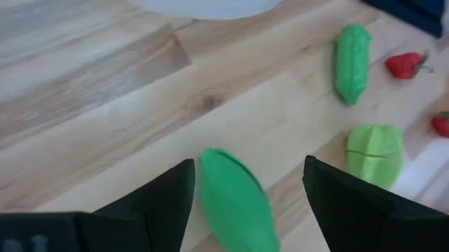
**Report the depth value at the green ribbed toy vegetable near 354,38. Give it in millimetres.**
239 mm.

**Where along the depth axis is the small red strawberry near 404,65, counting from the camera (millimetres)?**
270 mm.

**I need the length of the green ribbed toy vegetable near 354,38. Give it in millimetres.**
86 mm.

